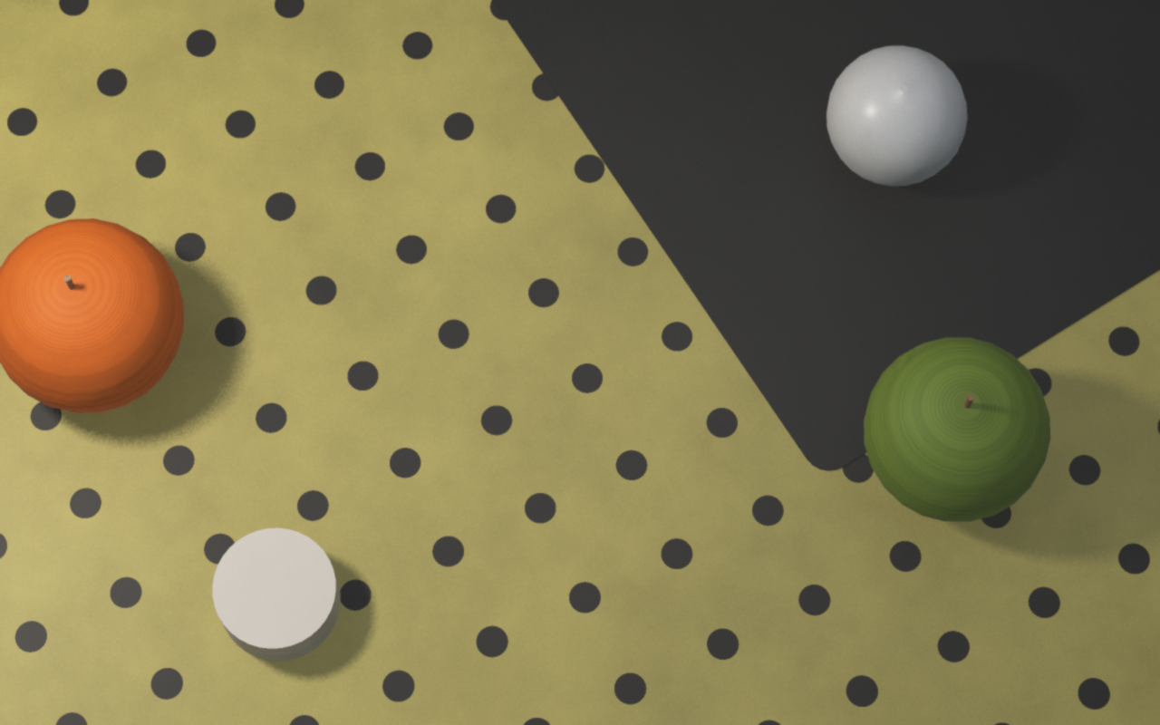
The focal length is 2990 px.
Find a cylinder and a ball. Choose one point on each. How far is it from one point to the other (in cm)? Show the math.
Cylinder: at (276, 594), depth ≈ 115.7 cm
Ball: at (896, 115), depth ≈ 118.2 cm
Offset in the image plane ≈ 30.7 cm
Depth offset = 118.2 - 115.7 = 2.5 cm
Total distance = √(offset in the image plane² + depth offset²) = √(30.7² + 2.5²) = 30.8 cm
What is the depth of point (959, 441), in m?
1.131
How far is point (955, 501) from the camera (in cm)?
114.2
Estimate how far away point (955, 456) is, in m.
1.132
